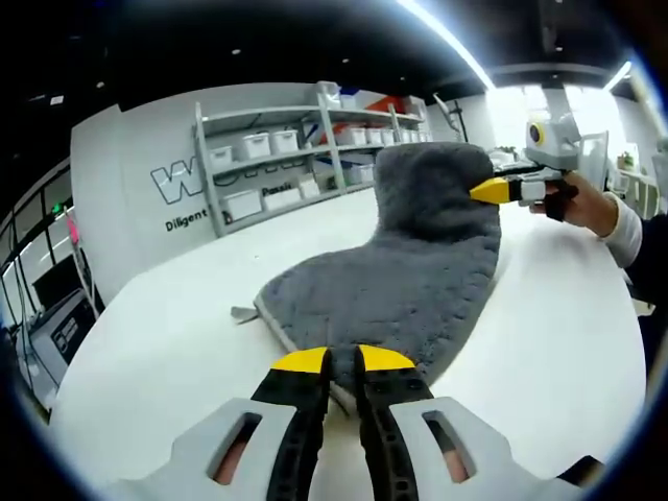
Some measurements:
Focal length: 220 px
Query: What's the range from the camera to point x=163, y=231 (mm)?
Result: 2002 mm.
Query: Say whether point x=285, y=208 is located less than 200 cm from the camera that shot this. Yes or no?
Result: No.
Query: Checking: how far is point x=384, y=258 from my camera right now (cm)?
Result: 22.8 cm.
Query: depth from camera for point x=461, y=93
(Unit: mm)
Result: 4159 mm.
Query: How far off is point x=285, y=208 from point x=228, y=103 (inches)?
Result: 71.6 in.
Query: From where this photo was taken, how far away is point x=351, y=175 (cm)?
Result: 358.0 cm.
